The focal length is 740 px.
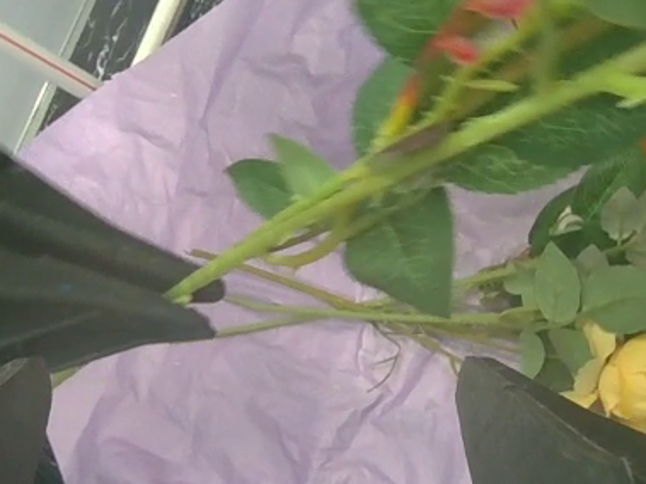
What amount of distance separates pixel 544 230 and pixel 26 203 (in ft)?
1.042

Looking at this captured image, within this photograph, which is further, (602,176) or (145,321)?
(602,176)

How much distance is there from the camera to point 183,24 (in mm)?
742

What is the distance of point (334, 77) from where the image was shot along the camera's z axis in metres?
0.586

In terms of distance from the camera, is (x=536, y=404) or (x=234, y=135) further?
(x=234, y=135)

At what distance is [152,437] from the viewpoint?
0.602 meters

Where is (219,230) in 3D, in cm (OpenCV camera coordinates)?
(-9.1, -0.9, 63.3)

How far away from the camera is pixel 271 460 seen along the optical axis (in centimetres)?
53.8

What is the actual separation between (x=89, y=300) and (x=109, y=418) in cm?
44.2

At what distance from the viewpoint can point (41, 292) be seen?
0.713 ft

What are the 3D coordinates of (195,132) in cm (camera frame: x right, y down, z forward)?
(-11.6, -9.8, 66.1)

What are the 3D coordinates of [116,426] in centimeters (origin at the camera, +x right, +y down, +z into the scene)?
(-17.9, 16.0, 62.0)

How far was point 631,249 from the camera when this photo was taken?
406 mm

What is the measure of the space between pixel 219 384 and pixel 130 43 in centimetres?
39.7

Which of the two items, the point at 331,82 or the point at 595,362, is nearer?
the point at 595,362

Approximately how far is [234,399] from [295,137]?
0.720ft

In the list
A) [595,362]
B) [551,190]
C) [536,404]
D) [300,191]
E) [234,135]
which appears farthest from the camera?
[234,135]

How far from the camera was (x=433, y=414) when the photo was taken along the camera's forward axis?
490 mm

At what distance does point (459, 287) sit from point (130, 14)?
0.501m

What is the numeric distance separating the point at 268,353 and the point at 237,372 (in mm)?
34

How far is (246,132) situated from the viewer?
63.6 centimetres

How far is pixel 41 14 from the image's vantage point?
2.962 ft

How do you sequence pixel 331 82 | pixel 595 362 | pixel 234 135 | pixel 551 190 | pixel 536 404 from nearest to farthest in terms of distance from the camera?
pixel 536 404 → pixel 595 362 → pixel 551 190 → pixel 331 82 → pixel 234 135
